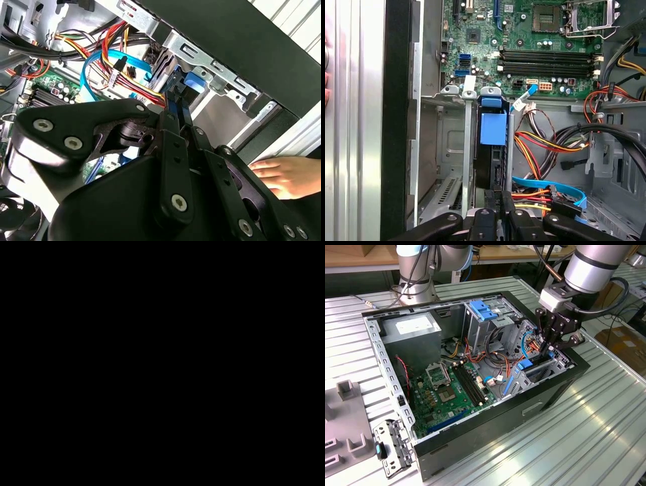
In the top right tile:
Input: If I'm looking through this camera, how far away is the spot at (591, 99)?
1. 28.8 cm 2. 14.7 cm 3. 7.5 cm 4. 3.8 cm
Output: 1
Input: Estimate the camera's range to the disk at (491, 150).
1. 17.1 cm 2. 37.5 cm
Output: 1
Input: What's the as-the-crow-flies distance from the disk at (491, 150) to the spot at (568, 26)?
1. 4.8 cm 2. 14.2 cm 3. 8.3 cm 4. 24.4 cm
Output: 4
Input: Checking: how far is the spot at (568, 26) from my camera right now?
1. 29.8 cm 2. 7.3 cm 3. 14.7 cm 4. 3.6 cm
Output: 1
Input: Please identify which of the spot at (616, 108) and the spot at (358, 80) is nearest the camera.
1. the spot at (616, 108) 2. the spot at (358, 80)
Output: 1
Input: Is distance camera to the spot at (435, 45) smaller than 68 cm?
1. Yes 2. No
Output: 1
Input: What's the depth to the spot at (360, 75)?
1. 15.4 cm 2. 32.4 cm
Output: 2
